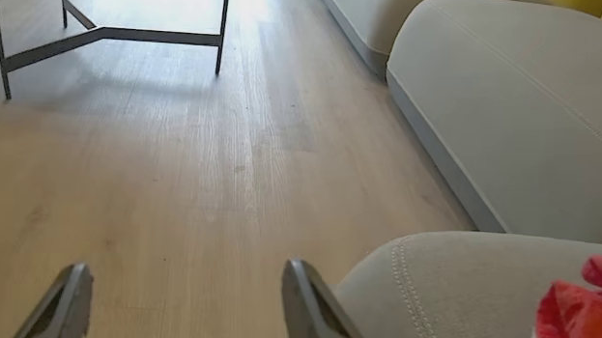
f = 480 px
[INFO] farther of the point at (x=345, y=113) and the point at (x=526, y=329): The point at (x=345, y=113)
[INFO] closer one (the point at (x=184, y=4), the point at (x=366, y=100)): The point at (x=366, y=100)
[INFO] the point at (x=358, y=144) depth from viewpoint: 4.5 ft
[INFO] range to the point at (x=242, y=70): 5.5 ft
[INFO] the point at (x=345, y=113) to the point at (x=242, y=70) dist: 1.3 ft
